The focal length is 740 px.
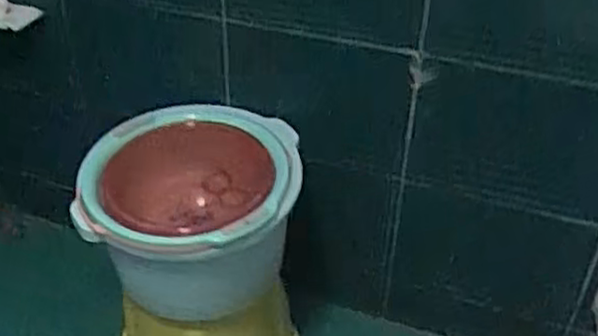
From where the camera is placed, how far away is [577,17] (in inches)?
42.22

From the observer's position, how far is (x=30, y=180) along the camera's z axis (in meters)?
1.597

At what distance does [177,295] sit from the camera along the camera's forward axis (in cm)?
118.9

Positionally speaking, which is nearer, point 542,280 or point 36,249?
point 542,280

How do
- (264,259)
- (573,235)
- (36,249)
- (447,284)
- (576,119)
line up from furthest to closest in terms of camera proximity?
1. (36,249)
2. (447,284)
3. (573,235)
4. (576,119)
5. (264,259)

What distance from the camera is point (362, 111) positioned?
1.301 m

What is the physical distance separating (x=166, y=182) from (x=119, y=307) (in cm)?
39.1

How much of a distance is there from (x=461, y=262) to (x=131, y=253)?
2.161 feet

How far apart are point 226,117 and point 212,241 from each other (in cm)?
37.8

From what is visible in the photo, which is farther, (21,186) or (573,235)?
(21,186)

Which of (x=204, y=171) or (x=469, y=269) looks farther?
(x=469, y=269)

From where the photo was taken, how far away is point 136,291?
4.055 feet

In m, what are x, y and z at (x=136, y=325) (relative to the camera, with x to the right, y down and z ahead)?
(-0.336, 0.326, 1.505)

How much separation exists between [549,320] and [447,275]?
20.1 centimetres

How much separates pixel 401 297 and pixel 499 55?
57.6 cm

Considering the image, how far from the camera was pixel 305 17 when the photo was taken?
1.118 meters

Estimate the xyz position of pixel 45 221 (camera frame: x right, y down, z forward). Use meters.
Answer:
(-0.571, 0.121, 1.623)

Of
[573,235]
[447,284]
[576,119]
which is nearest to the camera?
[576,119]

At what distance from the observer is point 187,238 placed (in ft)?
3.554

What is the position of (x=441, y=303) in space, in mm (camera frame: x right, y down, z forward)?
(282, 272, 1505)

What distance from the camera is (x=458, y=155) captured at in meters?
1.321

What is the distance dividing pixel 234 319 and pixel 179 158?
0.363m

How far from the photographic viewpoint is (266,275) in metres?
1.122
